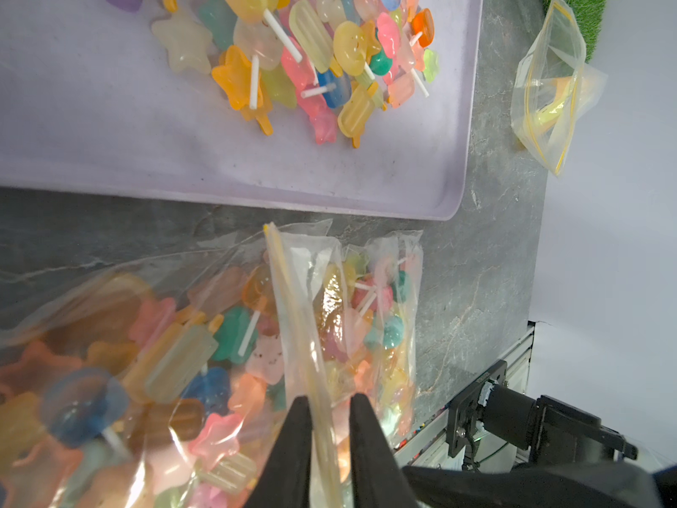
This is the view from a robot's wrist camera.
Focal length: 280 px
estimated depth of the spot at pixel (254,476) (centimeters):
13
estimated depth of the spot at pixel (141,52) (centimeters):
10
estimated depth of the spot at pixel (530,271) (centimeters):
55
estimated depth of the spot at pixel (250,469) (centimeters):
12
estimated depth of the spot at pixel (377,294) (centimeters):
18
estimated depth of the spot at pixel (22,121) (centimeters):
8
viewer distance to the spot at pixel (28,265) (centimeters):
9
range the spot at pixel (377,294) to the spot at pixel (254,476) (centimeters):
11
